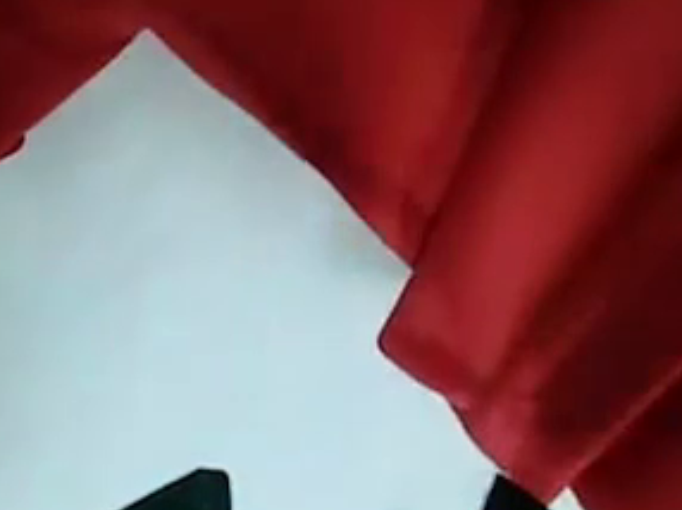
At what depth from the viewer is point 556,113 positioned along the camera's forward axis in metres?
0.144

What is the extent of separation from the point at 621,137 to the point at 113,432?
0.091 meters

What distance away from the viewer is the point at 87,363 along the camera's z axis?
168 mm

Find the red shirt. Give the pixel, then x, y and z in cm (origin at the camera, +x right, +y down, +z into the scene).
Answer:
[506,48], at (2.1, -2.6, 14.4)

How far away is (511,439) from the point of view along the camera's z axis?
0.159 meters

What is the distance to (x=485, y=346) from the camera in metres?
0.156

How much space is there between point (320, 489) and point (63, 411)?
0.044 metres

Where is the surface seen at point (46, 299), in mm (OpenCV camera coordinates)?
(-45, 7, 164)

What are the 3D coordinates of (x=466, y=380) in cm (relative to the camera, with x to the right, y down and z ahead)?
(1.8, 1.8, 15.8)

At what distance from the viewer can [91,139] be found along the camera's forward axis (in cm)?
15.3

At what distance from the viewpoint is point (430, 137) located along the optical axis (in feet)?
0.481

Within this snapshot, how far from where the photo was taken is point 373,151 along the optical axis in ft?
0.477

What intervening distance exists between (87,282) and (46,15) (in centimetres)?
4.6

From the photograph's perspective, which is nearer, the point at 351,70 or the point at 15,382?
the point at 351,70

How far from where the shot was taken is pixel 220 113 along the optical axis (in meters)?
0.151
